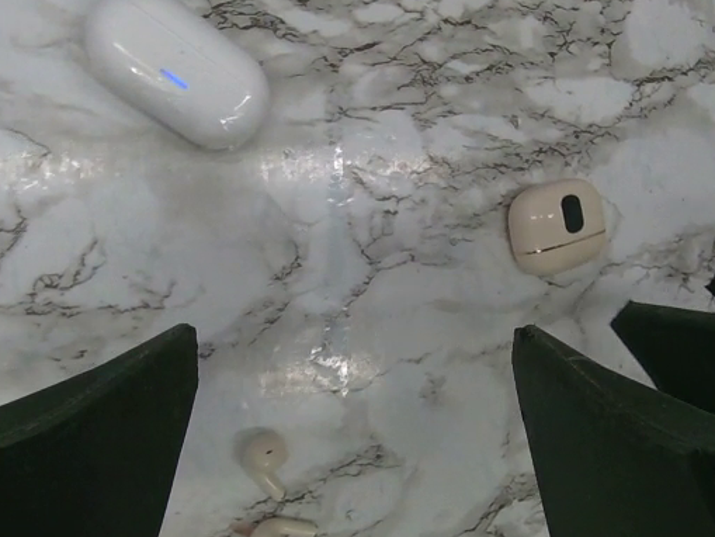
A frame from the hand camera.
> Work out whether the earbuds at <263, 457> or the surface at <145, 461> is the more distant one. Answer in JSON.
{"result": "earbuds at <263, 457>"}
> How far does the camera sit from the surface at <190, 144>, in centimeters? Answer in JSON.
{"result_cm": 22.0}
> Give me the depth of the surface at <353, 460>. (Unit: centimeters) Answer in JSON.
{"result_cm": 25.6}
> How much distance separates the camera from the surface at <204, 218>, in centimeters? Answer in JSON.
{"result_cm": 22.4}
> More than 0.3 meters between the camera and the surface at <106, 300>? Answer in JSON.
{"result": false}
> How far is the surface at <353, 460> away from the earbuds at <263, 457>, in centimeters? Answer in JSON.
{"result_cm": 4.8}
